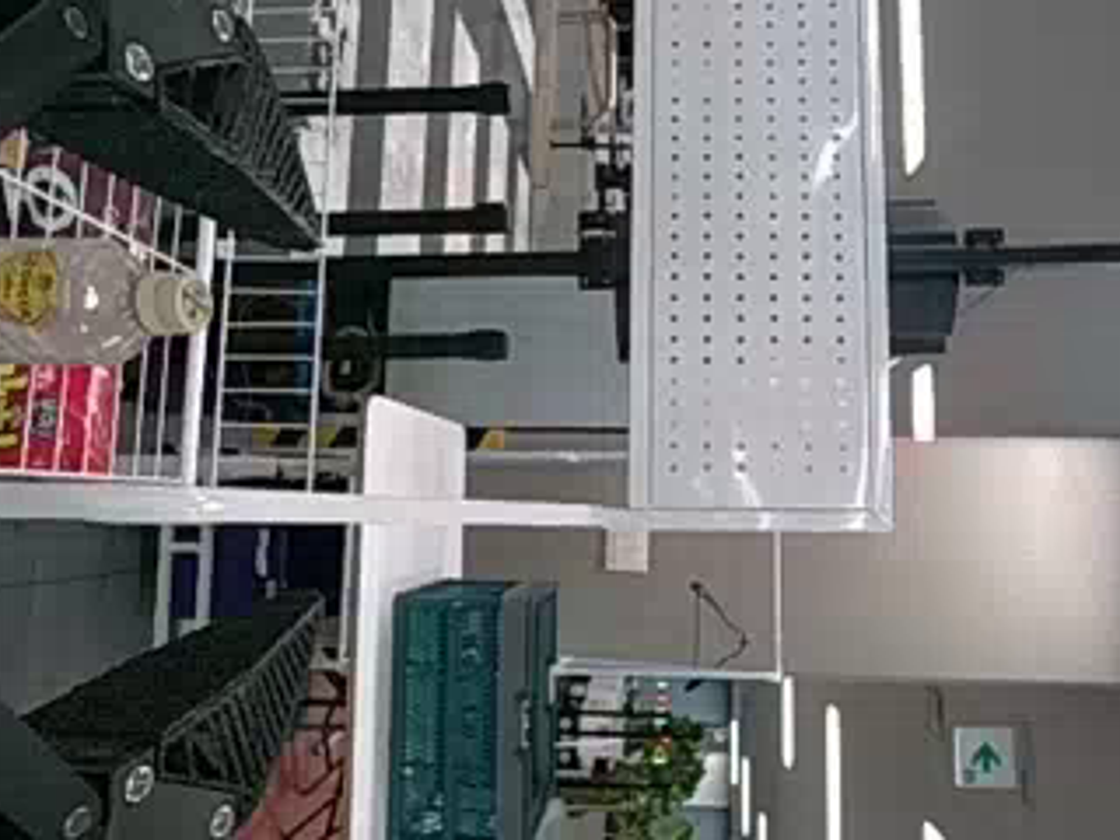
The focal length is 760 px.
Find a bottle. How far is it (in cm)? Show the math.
Position in the image: (78, 306)
Endpoints: (96, 239), (96, 362)
Apparent size = 362 - 239 = 123 px
Actual size: about 5.7 cm
Distance = focal length * actual size / apparent size = 760 * 5.7 / 123 = 35.2 cm
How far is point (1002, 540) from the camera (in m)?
2.11
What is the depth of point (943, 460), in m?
2.15
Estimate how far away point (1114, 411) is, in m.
2.36
